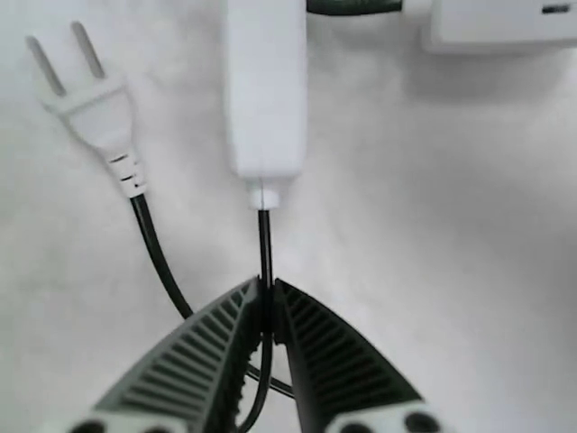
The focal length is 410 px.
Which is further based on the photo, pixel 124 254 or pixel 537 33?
pixel 124 254

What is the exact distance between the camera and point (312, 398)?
3.25 inches

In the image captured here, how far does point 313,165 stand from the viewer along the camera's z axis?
14.4cm

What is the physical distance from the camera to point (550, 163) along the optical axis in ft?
0.46

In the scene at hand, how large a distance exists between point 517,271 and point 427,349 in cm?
4.6

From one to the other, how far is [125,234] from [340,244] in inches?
3.23

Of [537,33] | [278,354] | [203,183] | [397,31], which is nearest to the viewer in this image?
[537,33]

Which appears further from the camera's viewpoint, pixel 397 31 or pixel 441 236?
pixel 441 236

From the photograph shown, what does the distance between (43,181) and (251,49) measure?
0.10 meters

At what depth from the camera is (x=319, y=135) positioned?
0.462 feet

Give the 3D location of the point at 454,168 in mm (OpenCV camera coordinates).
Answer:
(58, -17, 142)

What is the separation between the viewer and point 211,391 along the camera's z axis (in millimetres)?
84

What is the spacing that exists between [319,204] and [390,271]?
0.04 meters

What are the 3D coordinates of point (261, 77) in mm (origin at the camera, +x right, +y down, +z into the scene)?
(-7, -37, 108)

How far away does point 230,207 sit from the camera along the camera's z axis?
152 mm

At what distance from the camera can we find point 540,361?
0.539 ft

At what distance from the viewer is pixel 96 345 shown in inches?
6.78
